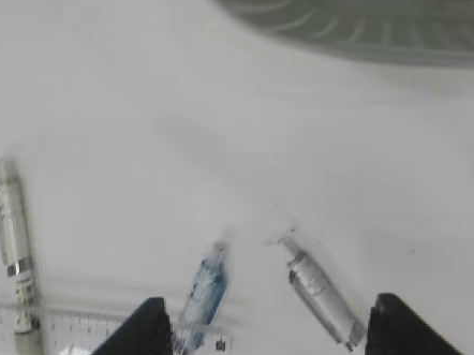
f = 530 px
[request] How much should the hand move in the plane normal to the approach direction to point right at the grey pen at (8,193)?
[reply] left by 127 millimeters / down by 33 millimeters
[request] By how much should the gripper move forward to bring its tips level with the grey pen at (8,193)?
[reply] 147 millimeters
